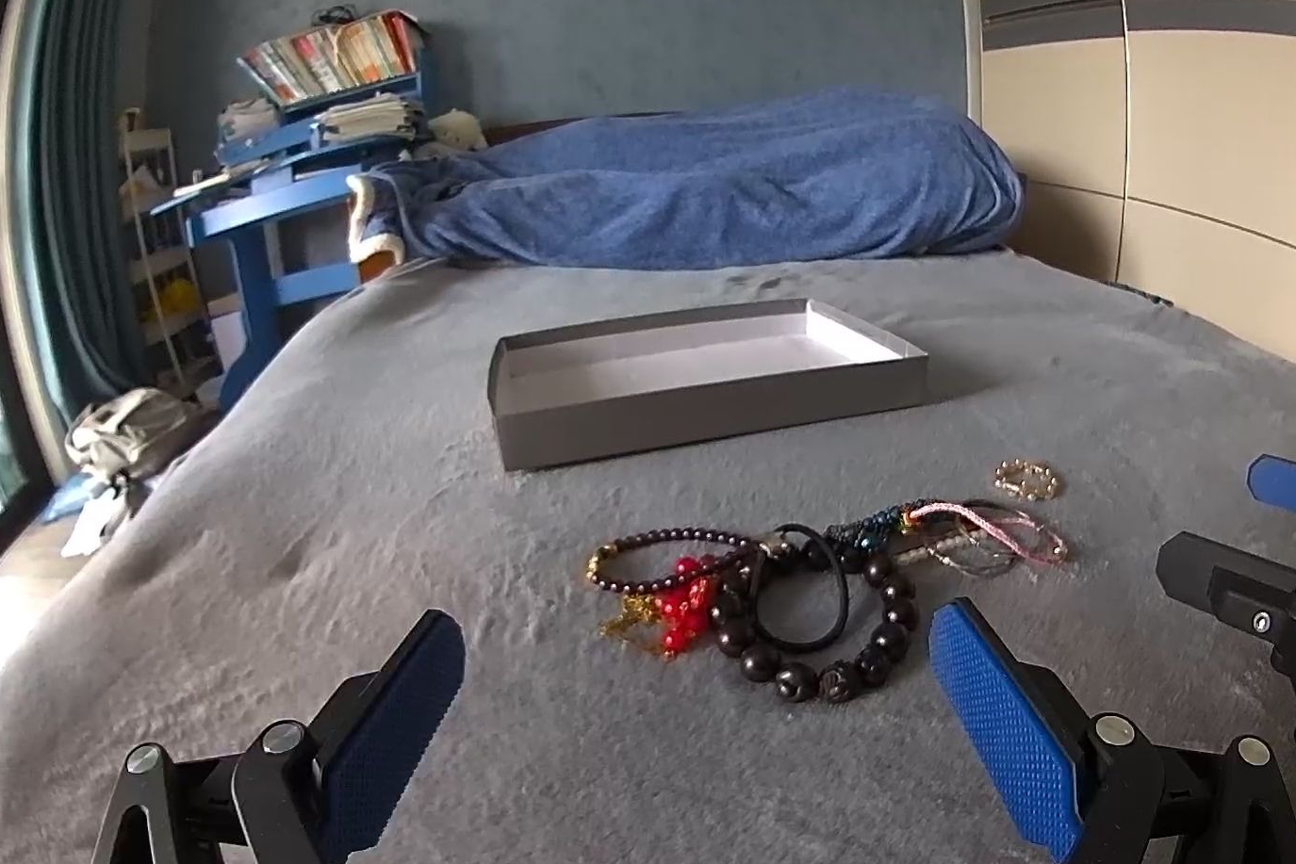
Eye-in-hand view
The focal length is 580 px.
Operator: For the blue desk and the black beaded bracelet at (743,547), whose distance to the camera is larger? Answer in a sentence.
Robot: In terms of distance to the camera, between the blue desk and the black beaded bracelet at (743,547) the larger belongs to the blue desk.
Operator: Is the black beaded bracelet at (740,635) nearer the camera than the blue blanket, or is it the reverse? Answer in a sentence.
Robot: Comparing how far the black beaded bracelet at (740,635) and the blue blanket are from the camera, the nearer is the black beaded bracelet.
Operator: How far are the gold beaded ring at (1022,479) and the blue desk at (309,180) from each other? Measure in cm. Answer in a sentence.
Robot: Taking depth into account, the gold beaded ring at (1022,479) and the blue desk at (309,180) are 163.2 cm apart.
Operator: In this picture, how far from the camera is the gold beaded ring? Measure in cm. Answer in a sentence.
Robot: The range from the camera to the gold beaded ring is 29.6 cm.
